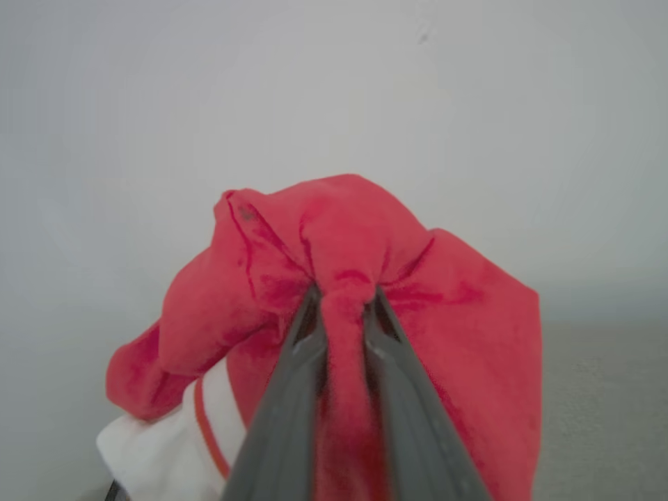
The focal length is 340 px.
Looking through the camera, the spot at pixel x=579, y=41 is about 31.5 centimeters away.
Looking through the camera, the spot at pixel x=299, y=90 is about 39.4 centimeters away.
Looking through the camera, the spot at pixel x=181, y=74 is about 40.5 centimeters away.
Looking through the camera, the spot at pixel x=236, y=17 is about 35.4 centimeters away.
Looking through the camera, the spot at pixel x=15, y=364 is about 48.2 centimeters away.
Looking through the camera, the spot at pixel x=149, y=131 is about 46.9 centimeters away.
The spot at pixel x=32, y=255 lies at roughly 49.4 centimeters from the camera.
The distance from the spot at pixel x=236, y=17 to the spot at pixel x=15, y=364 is 55.0 centimeters.
